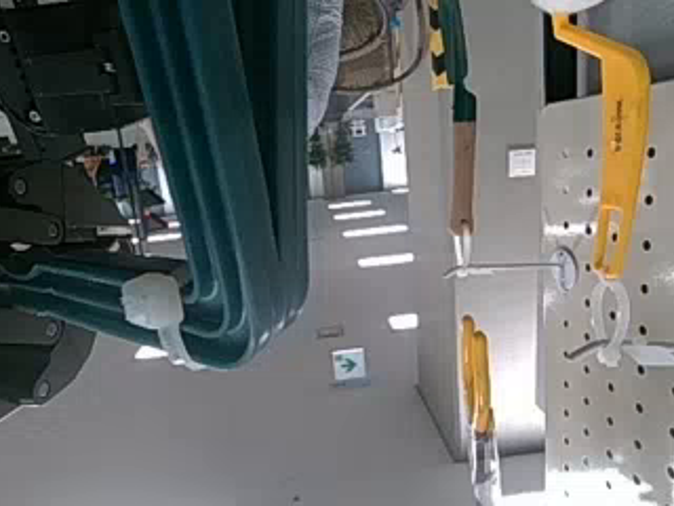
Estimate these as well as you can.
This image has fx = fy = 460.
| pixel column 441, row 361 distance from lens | 247.8 centimeters |
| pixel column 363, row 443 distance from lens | 260.1 centimeters |
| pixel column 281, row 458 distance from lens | 255.9 centimeters |
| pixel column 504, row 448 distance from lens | 217.9 centimeters |
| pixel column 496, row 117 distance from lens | 185.5 centimeters |
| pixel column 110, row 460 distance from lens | 263.5 centimeters |
